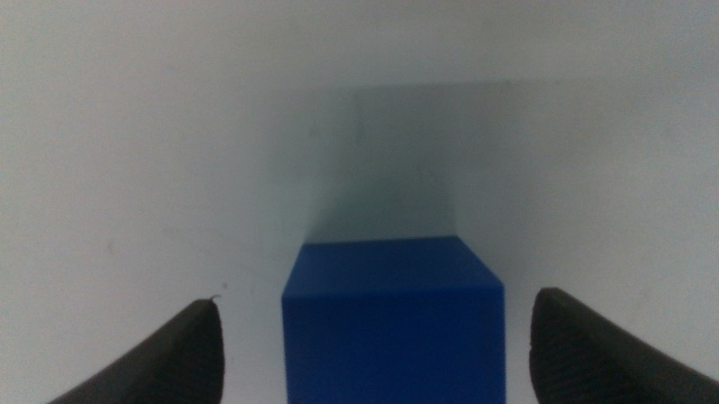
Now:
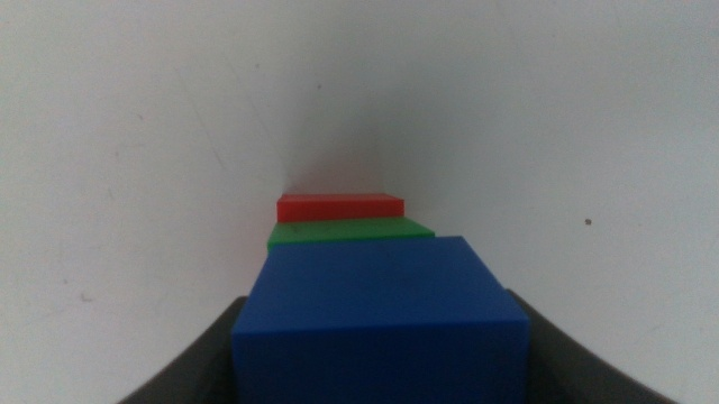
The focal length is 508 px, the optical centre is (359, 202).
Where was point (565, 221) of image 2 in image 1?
out of view
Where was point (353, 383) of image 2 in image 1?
moved
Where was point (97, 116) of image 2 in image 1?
out of view
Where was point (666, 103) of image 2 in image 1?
out of view
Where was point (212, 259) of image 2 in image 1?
out of view
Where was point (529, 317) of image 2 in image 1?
on the gripper
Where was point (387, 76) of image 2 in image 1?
out of view
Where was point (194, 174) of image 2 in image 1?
out of view
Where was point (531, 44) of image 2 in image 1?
out of view
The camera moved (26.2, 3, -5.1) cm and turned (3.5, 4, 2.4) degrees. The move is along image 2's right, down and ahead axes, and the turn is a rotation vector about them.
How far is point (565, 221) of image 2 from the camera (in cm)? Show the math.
Same point in image 1: out of view, so can't triangulate
Estimated depth ≈ 25.5 cm
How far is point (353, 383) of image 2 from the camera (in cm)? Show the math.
Same point in image 1: it moved, so can't triangulate
Estimated depth ≈ 9.1 cm
